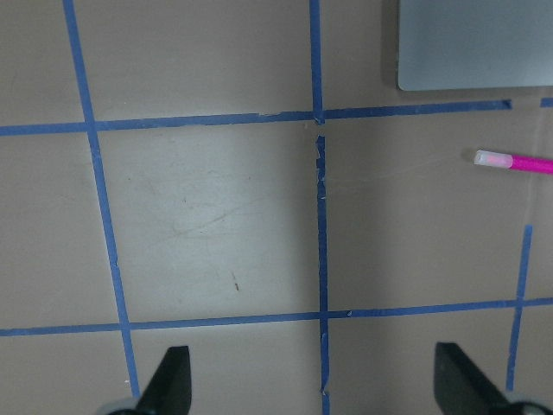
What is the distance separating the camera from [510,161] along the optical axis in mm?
434

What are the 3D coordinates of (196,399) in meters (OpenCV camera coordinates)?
(-0.108, 0.249, 0.517)

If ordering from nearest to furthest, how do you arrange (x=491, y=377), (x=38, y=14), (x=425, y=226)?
(x=38, y=14)
(x=425, y=226)
(x=491, y=377)

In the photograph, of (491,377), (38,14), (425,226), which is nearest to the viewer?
(38,14)

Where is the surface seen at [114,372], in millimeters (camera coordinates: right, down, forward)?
(-209, 208, 503)

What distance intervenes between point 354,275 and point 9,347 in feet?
1.417

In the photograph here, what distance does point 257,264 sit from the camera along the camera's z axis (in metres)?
0.468

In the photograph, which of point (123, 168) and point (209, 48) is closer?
point (209, 48)

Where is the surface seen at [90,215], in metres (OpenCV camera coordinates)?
(-0.212, 0.010, 0.445)

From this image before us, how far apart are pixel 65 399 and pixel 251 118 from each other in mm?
429

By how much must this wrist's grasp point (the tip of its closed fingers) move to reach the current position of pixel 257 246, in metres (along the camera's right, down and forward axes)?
(-0.039, -0.012, 0.301)

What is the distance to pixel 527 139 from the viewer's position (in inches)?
17.20

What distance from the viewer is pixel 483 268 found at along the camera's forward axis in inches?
18.85

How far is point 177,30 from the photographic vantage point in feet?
1.298

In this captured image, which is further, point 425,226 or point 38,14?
point 425,226

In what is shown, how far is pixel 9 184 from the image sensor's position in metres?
0.433

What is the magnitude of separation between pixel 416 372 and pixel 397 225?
20.5cm

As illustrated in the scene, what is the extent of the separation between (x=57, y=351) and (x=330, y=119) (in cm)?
43.1

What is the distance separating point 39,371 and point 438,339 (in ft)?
1.652

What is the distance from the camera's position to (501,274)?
18.96 inches

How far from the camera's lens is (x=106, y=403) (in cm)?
51.5

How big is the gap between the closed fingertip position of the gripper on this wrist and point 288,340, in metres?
0.353

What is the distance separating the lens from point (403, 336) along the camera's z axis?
1.644 ft

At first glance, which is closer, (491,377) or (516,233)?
(516,233)

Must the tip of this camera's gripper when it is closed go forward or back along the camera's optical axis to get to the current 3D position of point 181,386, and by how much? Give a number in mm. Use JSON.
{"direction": "back", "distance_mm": 28}

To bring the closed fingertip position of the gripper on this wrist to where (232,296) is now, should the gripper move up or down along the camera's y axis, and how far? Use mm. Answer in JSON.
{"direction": "down", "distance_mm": 49}

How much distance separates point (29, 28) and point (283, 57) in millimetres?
252
